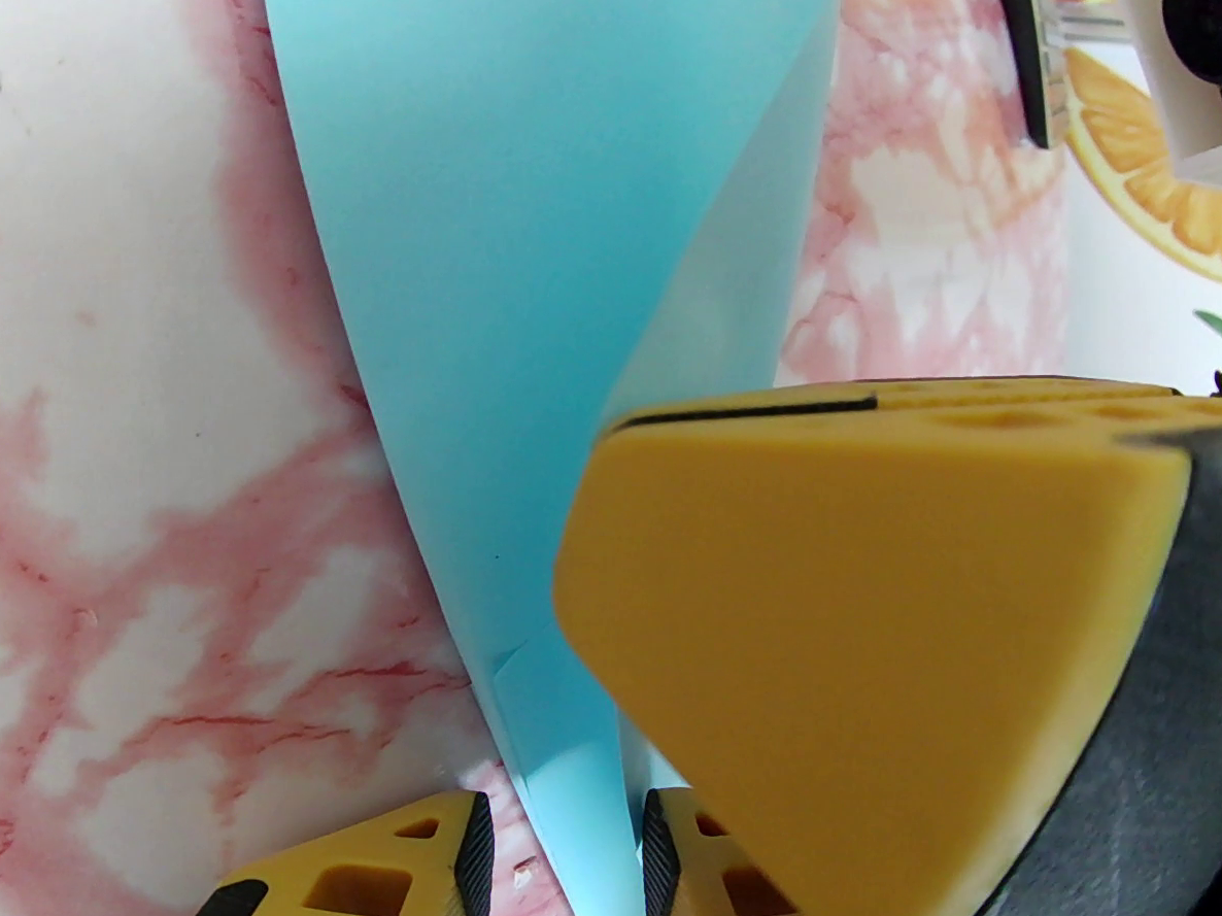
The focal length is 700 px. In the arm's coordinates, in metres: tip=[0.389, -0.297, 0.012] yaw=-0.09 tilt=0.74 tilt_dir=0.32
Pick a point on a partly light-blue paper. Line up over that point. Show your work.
Partly light-blue paper: at (556, 148)
Spot straight below the gripper: (504, 780)
Offset right in the image: about 0.001 m
Offset up in the image: about 0.085 m
Image right, in the arm's axes = (cos(yaw), sin(yaw)) = (cos(-0.09), sin(-0.09)) = (0.996, -0.090)
Image up, in the arm's axes = (-sin(yaw), cos(yaw)) = (0.090, 0.996)
Move = offset right * image right + offset up * image up = 0.001 * (0.996, -0.090) + 0.085 * (0.090, 0.996) = (0.009, 0.085) m
Target = tip + move = (0.389, -0.297) + (0.009, 0.085) = (0.398, -0.212) m
Length of the move = sqrt(0.009^2 + 0.085^2) = 0.085 m
Lined up to begin with (within 0.02 m)? 0.085 >= 0.02, so no
